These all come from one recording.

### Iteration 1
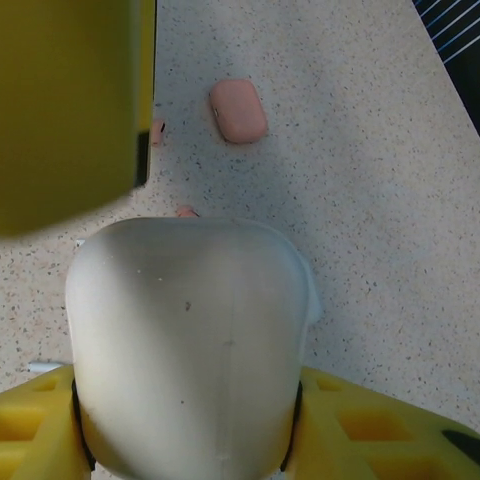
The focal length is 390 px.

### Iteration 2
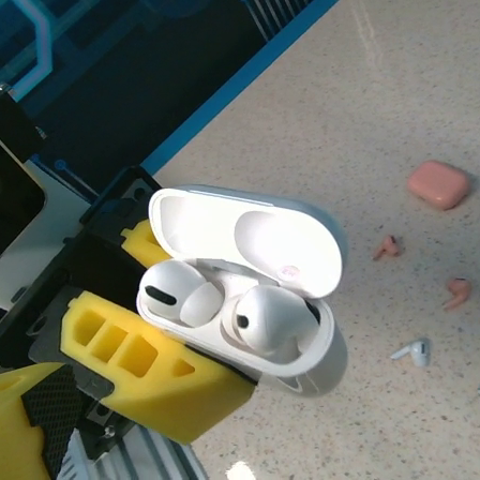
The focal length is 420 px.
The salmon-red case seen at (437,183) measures 5.6 cm across.
